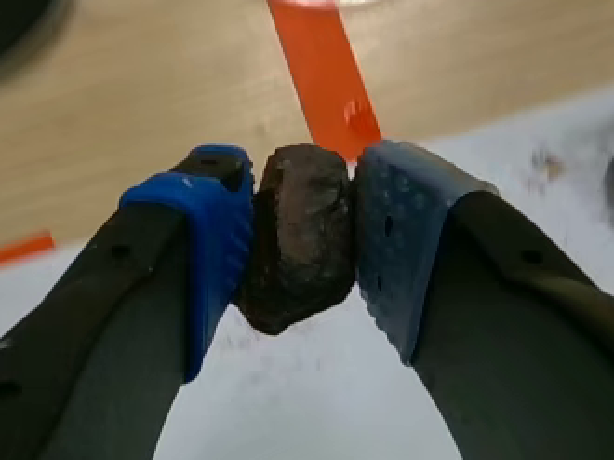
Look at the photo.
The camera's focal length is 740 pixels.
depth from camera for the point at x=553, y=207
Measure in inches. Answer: 9 in
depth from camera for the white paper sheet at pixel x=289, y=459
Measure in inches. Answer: 8 in
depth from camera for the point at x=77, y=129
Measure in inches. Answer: 9 in
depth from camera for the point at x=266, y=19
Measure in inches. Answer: 9 in
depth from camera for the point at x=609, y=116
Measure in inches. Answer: 9 in
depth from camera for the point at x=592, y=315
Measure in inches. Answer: 3 in
